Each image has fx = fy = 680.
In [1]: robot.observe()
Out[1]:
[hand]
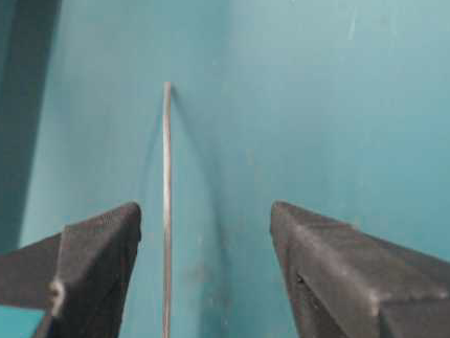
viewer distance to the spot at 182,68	9 inches.
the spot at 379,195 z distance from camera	8 inches.
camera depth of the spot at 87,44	8 inches.
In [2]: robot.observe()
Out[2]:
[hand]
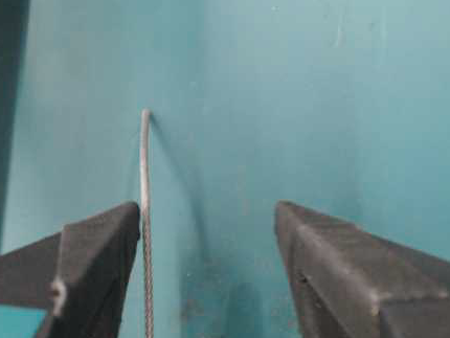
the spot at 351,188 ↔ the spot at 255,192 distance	1 inch.
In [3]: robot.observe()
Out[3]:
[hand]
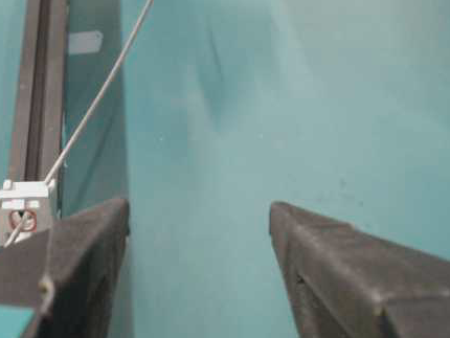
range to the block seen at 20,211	9 inches.
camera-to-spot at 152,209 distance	12 inches.
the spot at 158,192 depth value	12 inches.
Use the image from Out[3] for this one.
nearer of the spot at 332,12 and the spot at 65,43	The spot at 65,43.
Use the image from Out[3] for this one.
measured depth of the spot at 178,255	11 inches.
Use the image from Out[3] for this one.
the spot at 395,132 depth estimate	14 inches.
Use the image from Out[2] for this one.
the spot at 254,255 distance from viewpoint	8 inches.
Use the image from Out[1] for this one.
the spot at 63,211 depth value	8 inches.
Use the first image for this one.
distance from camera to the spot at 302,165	8 inches.
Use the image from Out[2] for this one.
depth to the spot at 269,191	8 inches.
